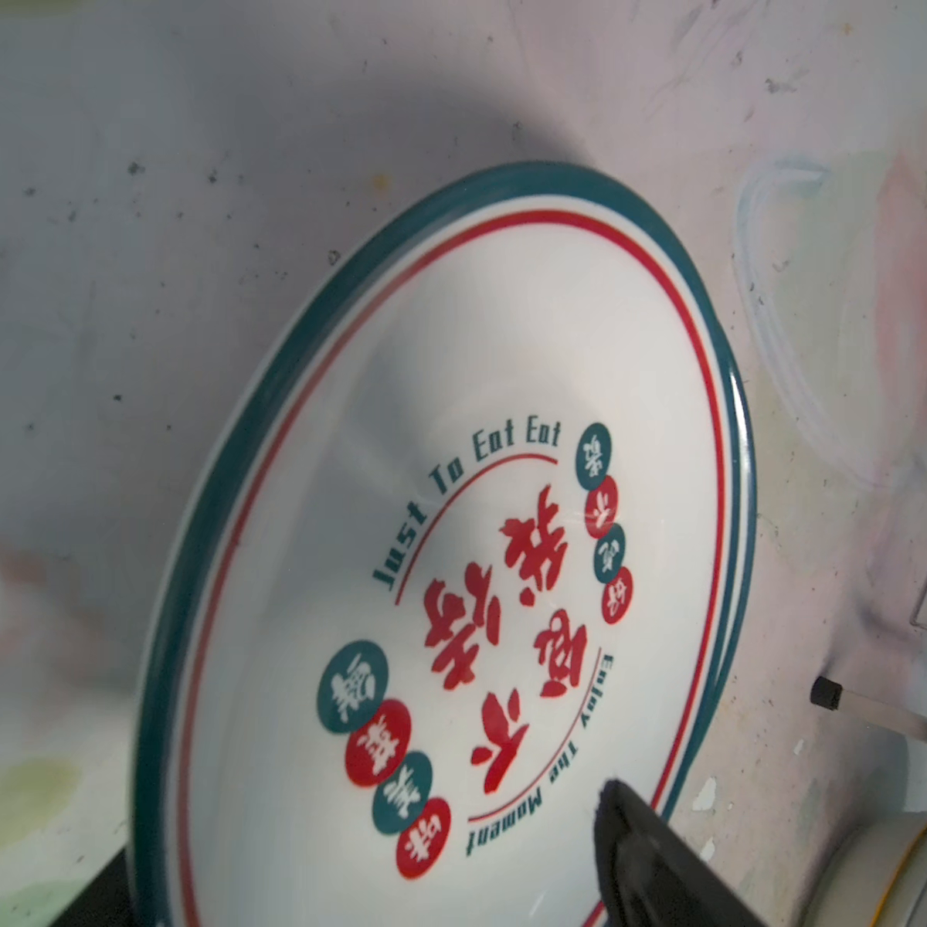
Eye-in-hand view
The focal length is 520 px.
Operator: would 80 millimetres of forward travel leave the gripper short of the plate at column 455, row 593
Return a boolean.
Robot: False
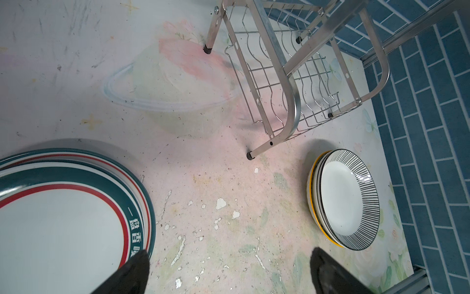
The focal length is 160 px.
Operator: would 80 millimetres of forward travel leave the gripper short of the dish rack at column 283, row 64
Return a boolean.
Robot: True
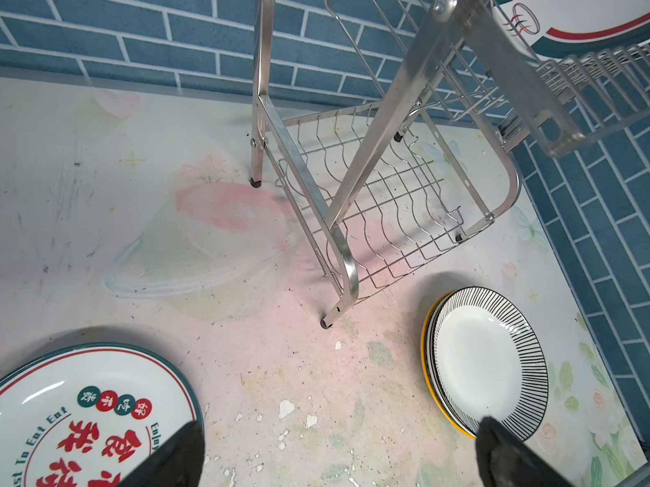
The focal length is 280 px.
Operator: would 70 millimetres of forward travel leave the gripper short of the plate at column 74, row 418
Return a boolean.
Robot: True
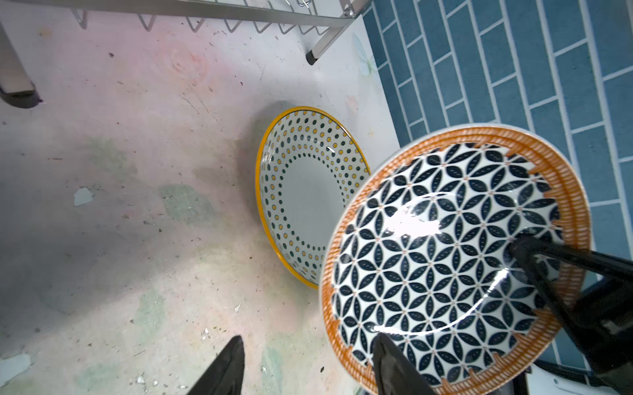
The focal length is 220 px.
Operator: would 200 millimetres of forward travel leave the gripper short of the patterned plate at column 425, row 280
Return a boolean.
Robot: False
